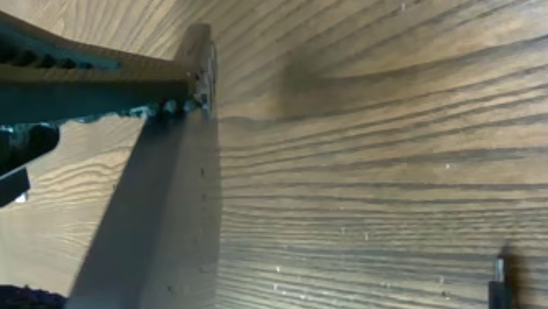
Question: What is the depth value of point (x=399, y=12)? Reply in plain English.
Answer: I'd say 191 mm.

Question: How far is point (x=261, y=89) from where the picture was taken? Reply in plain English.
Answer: Somewhere near 255 mm.

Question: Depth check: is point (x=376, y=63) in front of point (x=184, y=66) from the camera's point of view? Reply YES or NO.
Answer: NO

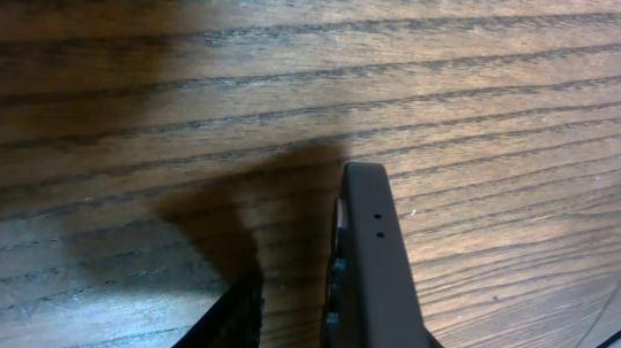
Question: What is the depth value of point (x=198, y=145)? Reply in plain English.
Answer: I'd say 72 mm.

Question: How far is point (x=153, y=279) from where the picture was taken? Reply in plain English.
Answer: Somewhere near 84 mm.

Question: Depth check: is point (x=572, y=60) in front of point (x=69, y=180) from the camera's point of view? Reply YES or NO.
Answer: NO

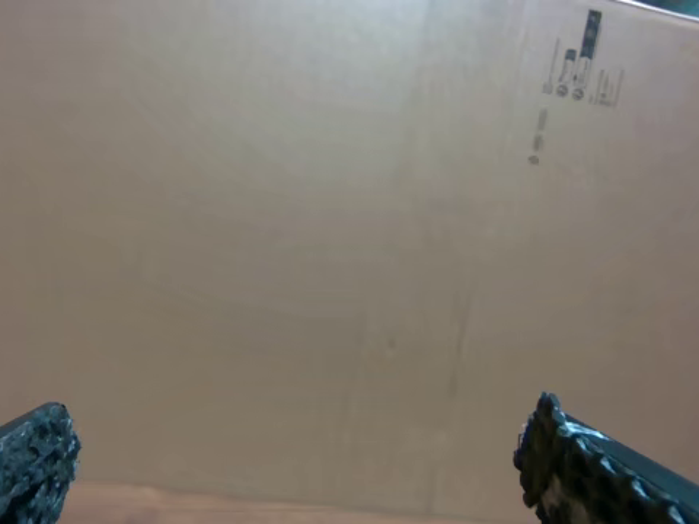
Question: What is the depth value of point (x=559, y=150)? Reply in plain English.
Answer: I'd say 690 mm.

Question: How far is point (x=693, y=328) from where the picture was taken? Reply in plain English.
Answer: Somewhere near 748 mm.

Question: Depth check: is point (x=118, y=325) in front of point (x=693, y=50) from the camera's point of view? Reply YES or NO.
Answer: YES

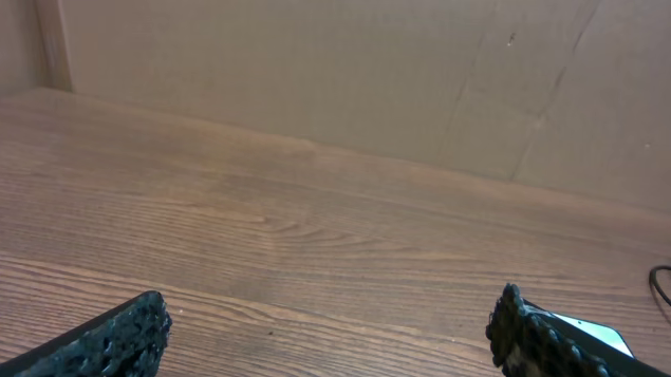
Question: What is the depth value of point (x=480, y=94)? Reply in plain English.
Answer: I'd say 568 mm.

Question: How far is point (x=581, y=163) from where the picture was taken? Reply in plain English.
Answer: Somewhere near 611 mm.

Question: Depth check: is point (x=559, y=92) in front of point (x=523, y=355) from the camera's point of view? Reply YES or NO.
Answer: NO

